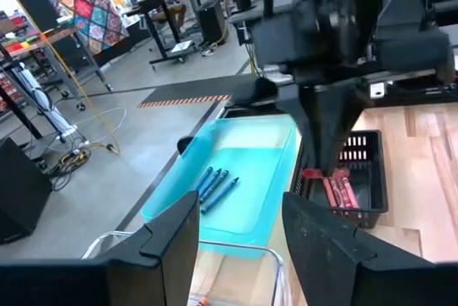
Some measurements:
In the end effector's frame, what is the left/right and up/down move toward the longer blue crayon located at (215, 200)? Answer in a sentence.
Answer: To line the gripper up with the longer blue crayon located at (215, 200) in its own frame, it should move 0.5 inches to the left and 6.8 inches down.
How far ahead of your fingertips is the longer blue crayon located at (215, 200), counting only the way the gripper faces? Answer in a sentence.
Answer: The approach-axis offset between the TCP and the longer blue crayon located at (215, 200) is 12.4 inches.
